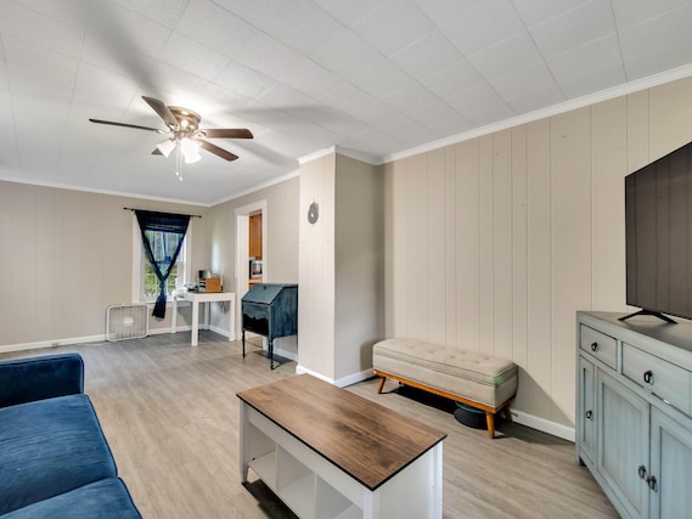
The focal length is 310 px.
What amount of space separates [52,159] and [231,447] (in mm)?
4098

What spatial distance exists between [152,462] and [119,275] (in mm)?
4450

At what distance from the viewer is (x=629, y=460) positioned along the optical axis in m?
1.44

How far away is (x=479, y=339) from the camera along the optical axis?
9.24 feet

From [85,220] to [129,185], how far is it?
1029 millimetres

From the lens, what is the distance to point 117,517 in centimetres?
95

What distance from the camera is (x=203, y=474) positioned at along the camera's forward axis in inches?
74.7

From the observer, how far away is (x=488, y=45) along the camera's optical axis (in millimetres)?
1769

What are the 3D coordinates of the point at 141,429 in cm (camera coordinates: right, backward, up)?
(-164, -241, -136)

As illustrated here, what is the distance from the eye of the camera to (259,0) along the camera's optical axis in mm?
1441

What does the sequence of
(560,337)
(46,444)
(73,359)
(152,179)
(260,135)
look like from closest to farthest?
(46,444) < (73,359) < (560,337) < (260,135) < (152,179)

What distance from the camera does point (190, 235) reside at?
20.2ft

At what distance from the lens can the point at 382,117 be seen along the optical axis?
264 cm

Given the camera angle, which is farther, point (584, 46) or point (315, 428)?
point (584, 46)

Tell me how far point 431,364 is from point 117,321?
5404 mm

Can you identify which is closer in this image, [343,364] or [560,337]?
[560,337]

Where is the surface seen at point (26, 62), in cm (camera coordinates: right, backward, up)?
(-200, -187, 123)

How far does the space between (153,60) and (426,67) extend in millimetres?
1699

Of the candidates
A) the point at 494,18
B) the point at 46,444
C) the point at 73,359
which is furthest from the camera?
the point at 73,359

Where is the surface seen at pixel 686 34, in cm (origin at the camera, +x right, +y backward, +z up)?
(184, -169, 122)

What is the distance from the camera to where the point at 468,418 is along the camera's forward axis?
2.50m

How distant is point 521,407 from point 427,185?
7.23 ft

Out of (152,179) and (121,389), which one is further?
(152,179)
